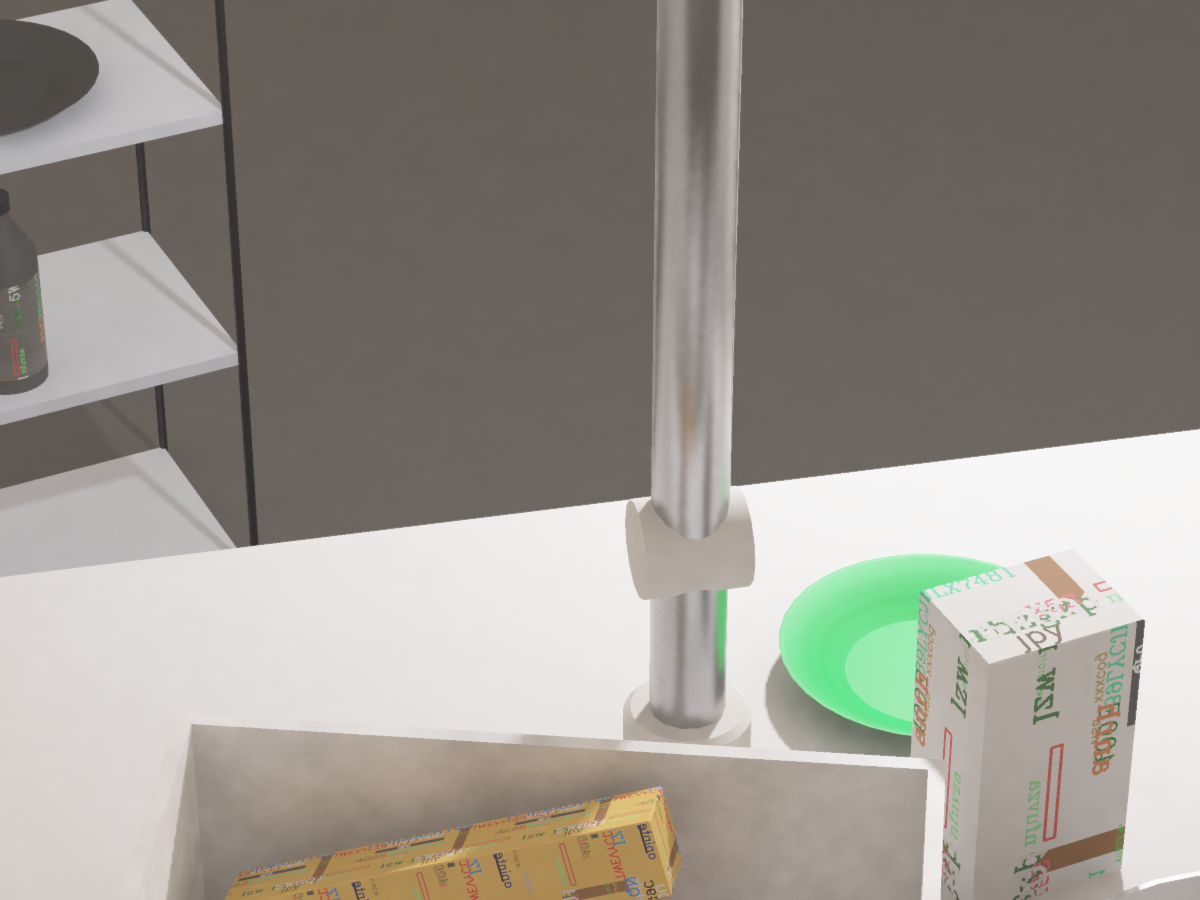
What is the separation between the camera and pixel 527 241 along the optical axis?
164.67 inches

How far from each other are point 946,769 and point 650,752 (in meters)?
0.164

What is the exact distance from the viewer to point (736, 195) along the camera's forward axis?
1814 mm

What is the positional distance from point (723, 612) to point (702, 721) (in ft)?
0.217

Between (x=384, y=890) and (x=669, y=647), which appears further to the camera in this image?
(x=669, y=647)

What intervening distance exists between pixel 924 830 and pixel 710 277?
0.955 feet

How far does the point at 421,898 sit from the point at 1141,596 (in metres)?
0.535

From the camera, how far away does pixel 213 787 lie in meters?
1.865

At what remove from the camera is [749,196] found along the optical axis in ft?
13.999

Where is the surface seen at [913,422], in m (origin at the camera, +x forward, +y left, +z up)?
(3.870, -0.325, 0.029)

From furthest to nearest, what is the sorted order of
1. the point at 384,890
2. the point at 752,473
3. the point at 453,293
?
the point at 453,293 > the point at 752,473 > the point at 384,890

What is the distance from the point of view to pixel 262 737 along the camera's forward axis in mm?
1845

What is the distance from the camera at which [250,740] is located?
6.058ft

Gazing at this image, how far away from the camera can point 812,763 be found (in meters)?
1.818

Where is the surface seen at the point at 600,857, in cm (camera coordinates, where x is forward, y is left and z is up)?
(178.5, 0.0, -19.5)

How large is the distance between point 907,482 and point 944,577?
124 millimetres

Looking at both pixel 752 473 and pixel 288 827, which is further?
pixel 752 473

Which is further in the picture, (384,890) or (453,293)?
(453,293)

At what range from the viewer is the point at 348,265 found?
4139 mm

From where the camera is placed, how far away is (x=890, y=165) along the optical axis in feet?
14.196

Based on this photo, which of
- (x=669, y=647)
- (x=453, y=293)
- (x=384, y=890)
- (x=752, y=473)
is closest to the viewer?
(x=384, y=890)

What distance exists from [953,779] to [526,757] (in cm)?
22.1

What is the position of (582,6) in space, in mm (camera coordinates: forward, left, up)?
(4670, 22, 555)
